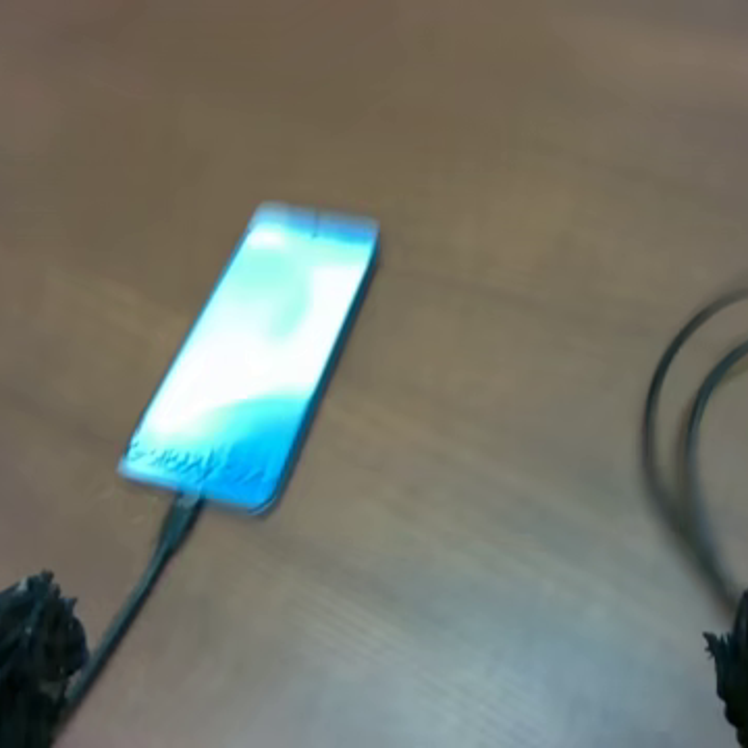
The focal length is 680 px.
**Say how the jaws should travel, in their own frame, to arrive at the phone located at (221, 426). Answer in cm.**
left by 8.5, down by 7.9, forward by 19.5

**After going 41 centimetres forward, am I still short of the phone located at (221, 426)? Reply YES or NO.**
NO

